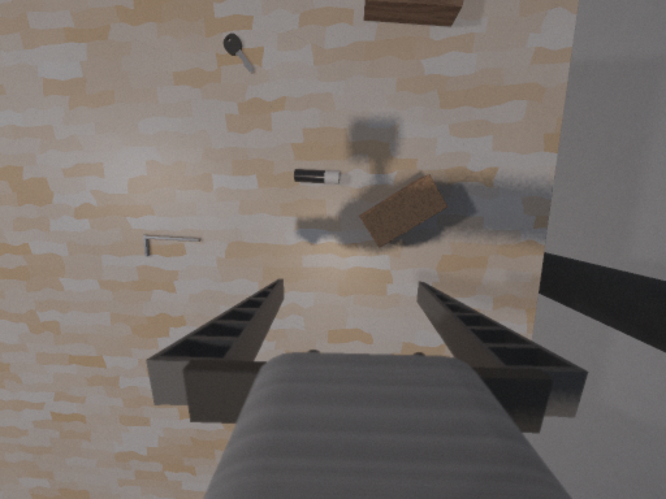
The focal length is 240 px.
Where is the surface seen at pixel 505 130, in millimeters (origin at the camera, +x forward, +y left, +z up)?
(258, -182, 126)

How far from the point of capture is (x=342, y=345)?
31.5 centimetres

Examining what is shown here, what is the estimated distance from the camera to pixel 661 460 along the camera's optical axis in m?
1.207

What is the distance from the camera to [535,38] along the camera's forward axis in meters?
0.242

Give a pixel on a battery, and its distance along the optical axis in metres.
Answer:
(316, 176), 0.267 metres

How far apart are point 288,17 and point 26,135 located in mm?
346

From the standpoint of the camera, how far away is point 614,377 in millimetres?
1152

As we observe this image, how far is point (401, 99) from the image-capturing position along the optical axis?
0.261m

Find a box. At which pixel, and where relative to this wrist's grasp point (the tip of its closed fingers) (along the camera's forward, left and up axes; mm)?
[403, 211], offset (59, -56, 66)

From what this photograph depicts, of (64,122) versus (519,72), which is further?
(64,122)

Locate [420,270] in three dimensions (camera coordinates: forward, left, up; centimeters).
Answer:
(29.1, -10.5, -2.6)

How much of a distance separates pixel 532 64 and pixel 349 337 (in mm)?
355

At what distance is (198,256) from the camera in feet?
1.015

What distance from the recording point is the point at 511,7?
239mm

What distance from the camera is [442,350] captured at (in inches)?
12.06

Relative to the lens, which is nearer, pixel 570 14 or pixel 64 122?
pixel 570 14

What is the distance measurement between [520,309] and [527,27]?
0.972 ft

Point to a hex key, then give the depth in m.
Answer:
(164, 238), 0.303 m

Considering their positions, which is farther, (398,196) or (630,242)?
(630,242)

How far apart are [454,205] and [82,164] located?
1.469 ft
